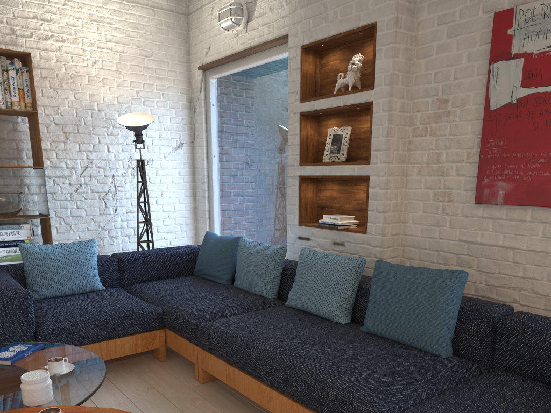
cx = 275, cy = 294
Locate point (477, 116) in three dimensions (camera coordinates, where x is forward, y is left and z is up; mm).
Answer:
(2551, -1096, 965)

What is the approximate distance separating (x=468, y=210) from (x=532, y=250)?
1.36ft

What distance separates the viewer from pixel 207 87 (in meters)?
4.69

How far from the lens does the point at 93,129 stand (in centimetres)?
437

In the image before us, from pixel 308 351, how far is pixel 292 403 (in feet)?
0.86

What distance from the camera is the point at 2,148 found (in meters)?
3.96

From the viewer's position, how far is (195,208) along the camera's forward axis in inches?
204

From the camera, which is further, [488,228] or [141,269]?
[141,269]

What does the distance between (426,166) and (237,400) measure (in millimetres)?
1801

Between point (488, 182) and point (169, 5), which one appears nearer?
point (488, 182)

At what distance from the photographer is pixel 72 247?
134 inches

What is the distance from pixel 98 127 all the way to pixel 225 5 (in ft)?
5.25

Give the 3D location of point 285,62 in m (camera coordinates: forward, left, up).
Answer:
(3.83, -0.08, 1.89)

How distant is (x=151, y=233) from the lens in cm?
447

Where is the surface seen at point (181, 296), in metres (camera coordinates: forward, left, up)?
(3.36, 0.67, -0.02)

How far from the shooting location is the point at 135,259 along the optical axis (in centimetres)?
382

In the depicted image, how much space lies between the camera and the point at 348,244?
320 centimetres

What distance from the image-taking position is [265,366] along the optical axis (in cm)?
231

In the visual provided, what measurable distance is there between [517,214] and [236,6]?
2.87m

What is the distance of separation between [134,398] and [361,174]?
1972 mm

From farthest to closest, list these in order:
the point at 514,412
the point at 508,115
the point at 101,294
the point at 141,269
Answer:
the point at 141,269 > the point at 101,294 > the point at 508,115 > the point at 514,412

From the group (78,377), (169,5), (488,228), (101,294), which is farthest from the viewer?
(169,5)

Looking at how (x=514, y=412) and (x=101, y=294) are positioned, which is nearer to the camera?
(x=514, y=412)
